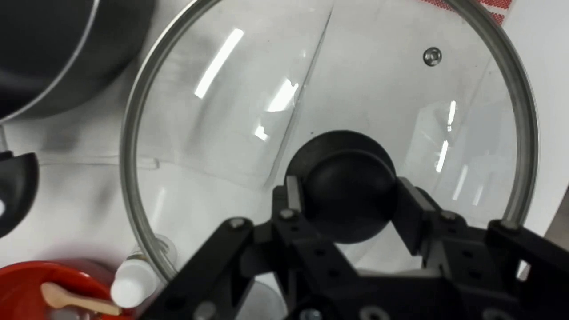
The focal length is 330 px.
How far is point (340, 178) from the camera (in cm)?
15.4
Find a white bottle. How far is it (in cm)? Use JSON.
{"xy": [137, 281], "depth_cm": 29.7}
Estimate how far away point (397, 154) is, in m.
0.31
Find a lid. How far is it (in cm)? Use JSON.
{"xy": [269, 72], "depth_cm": 29.6}
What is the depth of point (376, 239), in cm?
33.7
